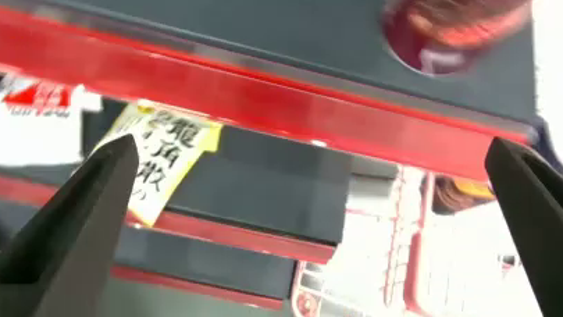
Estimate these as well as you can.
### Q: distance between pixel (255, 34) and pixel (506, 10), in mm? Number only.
121

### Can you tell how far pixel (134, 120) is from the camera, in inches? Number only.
24.8

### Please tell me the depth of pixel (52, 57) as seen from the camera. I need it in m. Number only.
0.249

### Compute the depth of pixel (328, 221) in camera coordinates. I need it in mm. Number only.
649

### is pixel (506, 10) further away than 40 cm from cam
no

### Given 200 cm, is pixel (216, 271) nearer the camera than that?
yes

